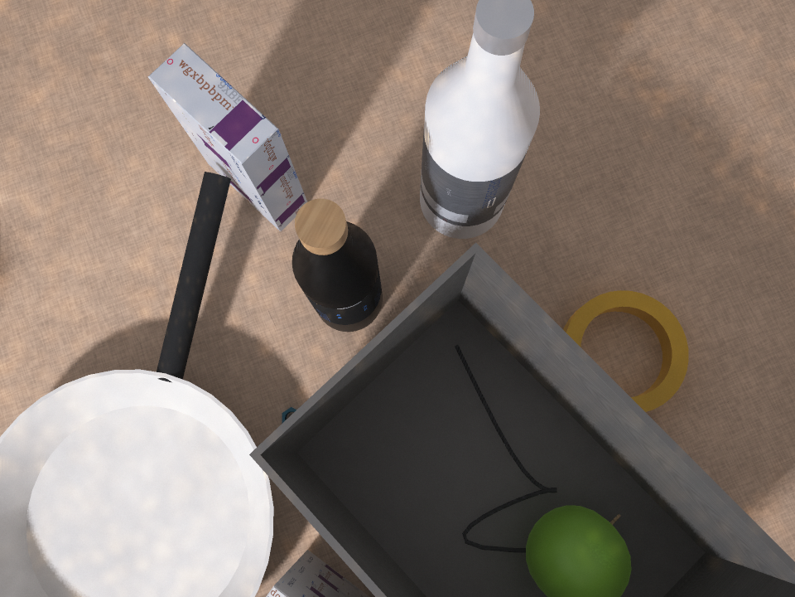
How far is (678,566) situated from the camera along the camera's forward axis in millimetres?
626

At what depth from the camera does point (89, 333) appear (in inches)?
26.36

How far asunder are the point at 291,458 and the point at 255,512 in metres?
0.072

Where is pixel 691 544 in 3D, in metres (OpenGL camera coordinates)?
(0.241, -0.202, -0.629)

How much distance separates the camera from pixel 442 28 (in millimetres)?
722

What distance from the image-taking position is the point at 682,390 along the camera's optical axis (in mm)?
656

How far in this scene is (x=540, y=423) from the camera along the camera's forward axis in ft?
2.128

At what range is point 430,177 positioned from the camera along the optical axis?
0.580 metres

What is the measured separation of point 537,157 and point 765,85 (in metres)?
0.224

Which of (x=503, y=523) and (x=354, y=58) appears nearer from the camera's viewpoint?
(x=503, y=523)

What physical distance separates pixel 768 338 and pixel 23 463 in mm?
638

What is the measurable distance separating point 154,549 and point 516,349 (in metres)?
0.340

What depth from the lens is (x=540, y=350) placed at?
0.564 m

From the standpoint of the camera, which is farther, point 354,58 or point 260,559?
point 354,58

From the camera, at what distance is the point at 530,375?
656mm

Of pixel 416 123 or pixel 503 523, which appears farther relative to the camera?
pixel 416 123

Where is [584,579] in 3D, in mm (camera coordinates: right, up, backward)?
(134, -201, -548)
